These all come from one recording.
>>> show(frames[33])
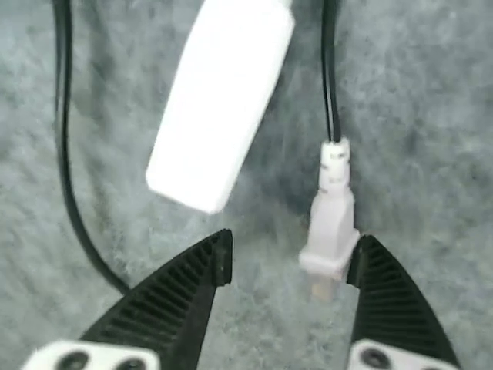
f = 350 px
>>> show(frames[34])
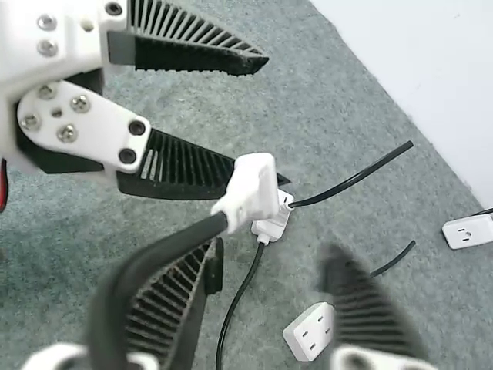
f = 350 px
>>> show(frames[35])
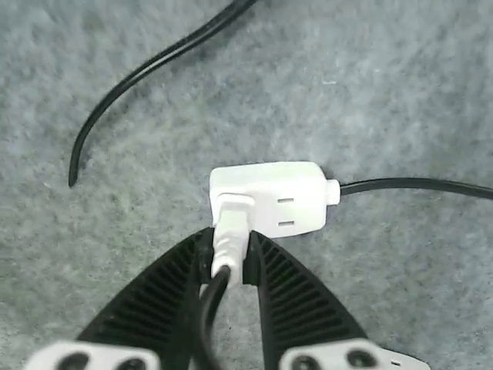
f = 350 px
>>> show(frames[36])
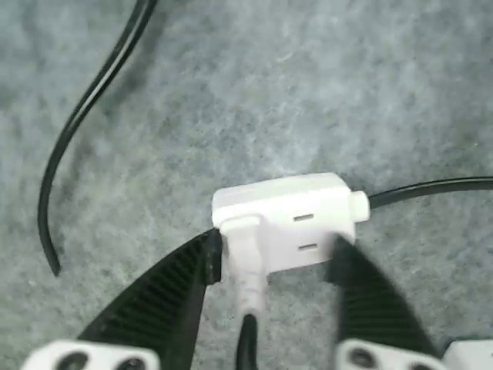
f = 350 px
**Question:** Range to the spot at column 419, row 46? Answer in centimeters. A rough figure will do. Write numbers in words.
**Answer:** twelve centimetres

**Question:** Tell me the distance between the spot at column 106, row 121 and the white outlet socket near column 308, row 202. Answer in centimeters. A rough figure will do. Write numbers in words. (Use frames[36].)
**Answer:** eight centimetres

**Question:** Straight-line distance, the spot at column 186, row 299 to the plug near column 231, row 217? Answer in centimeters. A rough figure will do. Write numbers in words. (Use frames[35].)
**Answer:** five centimetres

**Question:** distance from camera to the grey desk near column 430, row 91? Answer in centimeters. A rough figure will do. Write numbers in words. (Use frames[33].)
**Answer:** eleven centimetres

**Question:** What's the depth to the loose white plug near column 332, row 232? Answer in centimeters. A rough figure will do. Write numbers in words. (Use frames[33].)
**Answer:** twelve centimetres

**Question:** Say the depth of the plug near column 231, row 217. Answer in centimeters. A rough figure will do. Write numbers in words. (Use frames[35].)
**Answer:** fourteen centimetres

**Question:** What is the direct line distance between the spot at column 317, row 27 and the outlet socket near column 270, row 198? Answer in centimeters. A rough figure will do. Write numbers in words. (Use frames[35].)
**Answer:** seven centimetres

